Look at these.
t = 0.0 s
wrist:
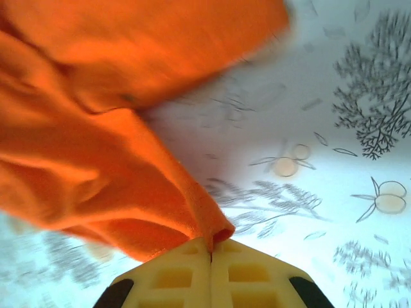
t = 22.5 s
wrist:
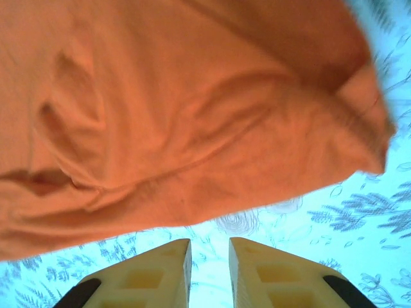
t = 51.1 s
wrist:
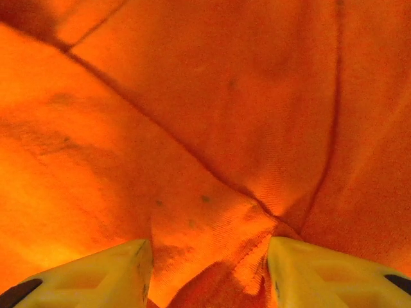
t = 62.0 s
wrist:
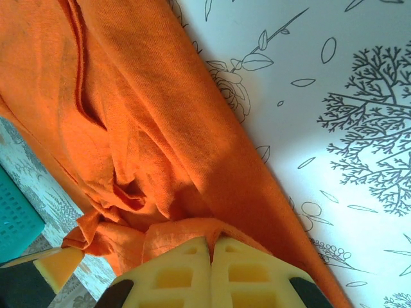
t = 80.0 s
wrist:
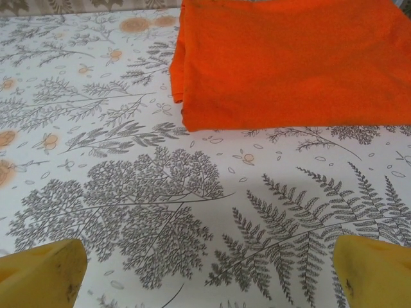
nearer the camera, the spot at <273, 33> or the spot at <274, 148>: the spot at <274, 148>
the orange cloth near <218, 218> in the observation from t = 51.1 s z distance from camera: 0.092 m
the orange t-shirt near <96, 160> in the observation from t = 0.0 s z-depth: 0.183 m
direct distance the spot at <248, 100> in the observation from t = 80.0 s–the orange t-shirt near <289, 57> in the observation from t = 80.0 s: 0.076 m
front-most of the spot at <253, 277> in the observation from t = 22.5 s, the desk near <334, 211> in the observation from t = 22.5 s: the spot at <253, 277> in the observation from t = 22.5 s
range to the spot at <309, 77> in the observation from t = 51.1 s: 0.087 m
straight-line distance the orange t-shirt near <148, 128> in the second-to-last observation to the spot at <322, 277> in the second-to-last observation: 0.111 m
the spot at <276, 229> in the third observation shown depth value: 0.091 m
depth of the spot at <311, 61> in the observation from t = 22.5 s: 0.136 m
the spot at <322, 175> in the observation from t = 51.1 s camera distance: 0.089 m
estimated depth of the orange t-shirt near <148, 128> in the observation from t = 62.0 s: 0.125 m
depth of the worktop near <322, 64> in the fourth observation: 0.078 m
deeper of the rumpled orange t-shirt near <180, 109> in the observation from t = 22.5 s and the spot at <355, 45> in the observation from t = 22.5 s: the rumpled orange t-shirt near <180, 109> in the observation from t = 22.5 s
